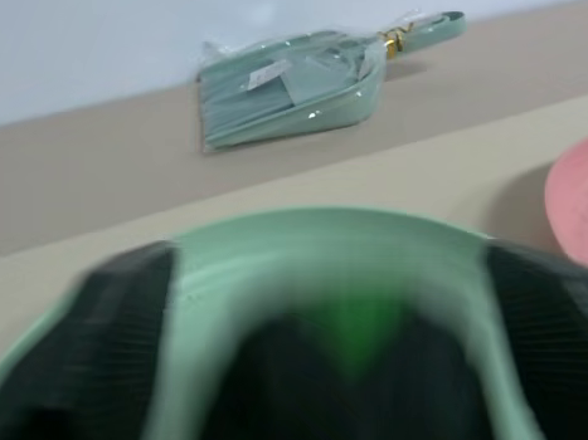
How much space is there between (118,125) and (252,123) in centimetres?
10.6

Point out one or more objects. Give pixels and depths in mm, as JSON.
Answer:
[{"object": "folded teal cloth", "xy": [294, 86], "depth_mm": 331}]

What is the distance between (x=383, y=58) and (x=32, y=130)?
254 mm

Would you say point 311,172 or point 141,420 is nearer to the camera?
point 141,420

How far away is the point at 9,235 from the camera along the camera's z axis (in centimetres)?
24.1

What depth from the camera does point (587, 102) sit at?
0.313 m

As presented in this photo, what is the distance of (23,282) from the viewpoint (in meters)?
0.208

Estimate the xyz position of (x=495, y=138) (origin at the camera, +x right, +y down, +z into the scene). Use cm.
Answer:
(11.5, -4.6, 28.4)

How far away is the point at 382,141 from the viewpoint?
0.296m

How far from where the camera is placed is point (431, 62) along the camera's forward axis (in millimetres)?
395

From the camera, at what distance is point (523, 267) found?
0.278ft

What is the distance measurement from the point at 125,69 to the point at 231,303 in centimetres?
26.7

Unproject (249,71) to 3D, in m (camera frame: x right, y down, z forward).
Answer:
(-0.033, -0.112, 0.369)

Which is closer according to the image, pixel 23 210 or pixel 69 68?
pixel 23 210

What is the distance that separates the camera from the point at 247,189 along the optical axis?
0.259m

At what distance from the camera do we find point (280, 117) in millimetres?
309

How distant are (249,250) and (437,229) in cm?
7.3

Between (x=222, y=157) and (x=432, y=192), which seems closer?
(x=432, y=192)
